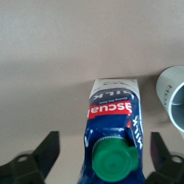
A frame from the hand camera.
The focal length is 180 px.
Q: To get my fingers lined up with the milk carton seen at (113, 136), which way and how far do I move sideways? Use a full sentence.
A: Relative to the jaws, the side-to-side position of the milk carton seen at (113, 136) is 8 mm to the right.
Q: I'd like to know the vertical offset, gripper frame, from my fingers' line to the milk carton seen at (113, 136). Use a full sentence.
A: In the tool frame, the milk carton seen at (113, 136)'s up/down displacement from the approach line is 20 mm up.
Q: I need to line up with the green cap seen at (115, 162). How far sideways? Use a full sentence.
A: The horizontal offset in the image from the tool tip to the green cap seen at (115, 162) is 10 mm to the right.
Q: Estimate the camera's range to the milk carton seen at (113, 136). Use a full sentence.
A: From the viewpoint of this photo, the milk carton seen at (113, 136) is 134 mm away.
